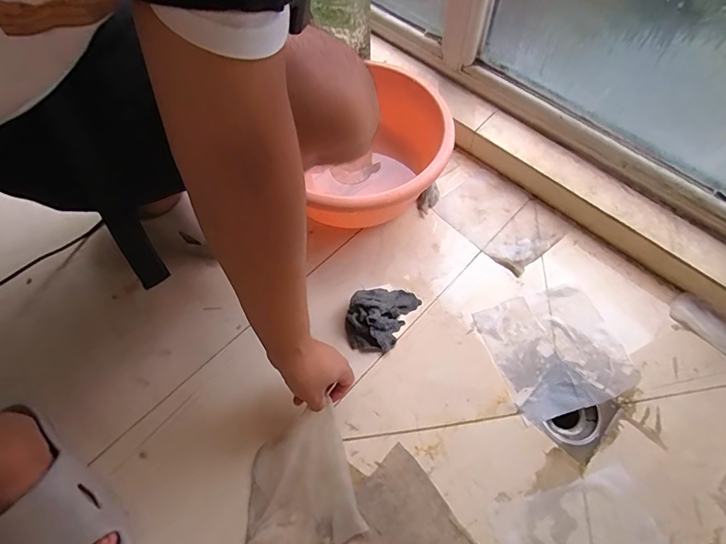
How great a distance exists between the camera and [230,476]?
0.54 metres

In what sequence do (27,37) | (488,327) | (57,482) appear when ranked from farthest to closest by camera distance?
(488,327) > (57,482) > (27,37)

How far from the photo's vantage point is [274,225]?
1.111ft

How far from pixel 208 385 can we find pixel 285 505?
0.613 ft

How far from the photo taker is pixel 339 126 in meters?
0.38

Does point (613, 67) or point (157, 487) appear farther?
point (613, 67)

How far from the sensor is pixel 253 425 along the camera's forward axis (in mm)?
563

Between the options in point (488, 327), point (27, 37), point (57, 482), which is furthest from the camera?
point (488, 327)

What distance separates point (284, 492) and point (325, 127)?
1.371 ft

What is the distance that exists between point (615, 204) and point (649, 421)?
0.32m

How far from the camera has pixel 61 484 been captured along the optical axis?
0.50 metres

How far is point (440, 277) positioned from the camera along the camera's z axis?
0.66 meters

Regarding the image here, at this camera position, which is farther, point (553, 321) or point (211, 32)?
point (553, 321)

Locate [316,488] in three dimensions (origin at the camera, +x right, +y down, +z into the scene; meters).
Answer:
(-0.053, 0.257, 0.511)

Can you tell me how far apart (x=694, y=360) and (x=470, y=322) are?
313 millimetres

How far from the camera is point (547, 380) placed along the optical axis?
57.7 centimetres

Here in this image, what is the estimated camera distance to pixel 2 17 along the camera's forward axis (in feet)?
0.72

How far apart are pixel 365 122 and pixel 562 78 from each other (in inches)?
18.82

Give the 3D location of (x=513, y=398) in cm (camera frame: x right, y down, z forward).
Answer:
(20.4, 17.0, 56.7)

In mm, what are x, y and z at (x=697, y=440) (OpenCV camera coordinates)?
(431, 217, 527)

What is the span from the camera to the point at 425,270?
0.67 metres

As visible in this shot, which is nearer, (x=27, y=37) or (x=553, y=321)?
(x=27, y=37)

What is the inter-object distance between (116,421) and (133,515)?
0.389ft
